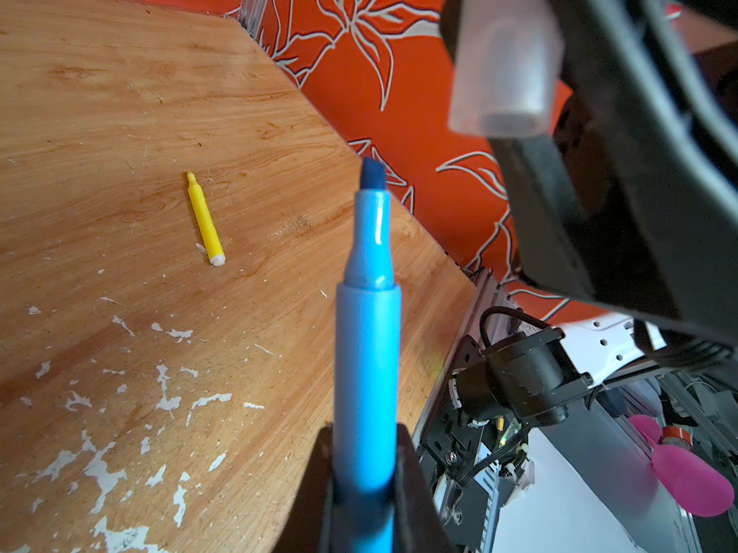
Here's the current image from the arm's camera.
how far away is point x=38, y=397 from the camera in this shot ~20.5 cm
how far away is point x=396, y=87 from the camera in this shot ~59.9 cm
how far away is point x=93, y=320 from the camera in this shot ~24.2 cm
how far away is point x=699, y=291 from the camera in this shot ~6.1 cm
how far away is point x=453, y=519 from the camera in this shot ~33.7 cm
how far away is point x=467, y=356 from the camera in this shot ~47.8 cm
